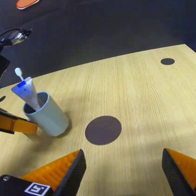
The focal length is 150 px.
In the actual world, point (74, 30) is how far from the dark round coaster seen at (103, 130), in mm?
roughly 462 mm

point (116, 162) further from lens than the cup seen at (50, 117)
No

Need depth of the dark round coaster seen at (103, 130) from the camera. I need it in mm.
350 mm.

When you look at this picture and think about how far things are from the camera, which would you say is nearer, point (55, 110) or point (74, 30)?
That's point (55, 110).

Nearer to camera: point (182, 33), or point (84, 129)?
Looks like point (84, 129).

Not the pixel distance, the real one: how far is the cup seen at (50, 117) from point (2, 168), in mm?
About 272 mm, straight-line.

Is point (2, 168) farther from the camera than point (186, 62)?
No

